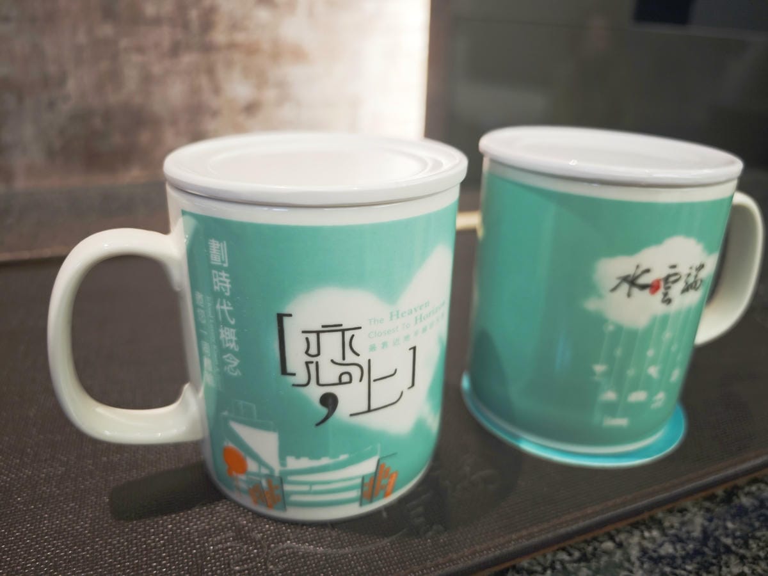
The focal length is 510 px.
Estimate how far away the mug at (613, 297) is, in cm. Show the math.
Endpoints: (611, 130), (611, 465)
Actual size ≈ 13.1 cm
Size in pixels = 465 - 130 = 335 px
Depth = focal length × actual size / size in pixels = 510 × 13.1 / 335 = 19.9 cm
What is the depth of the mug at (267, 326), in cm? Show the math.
Endpoints: (47, 326), (447, 326)
Actual size ≈ 12.6 cm
Size in pixels = 447 - 47 = 400 px
Depth = focal length × actual size / size in pixels = 510 × 12.6 / 400 = 16.1 cm
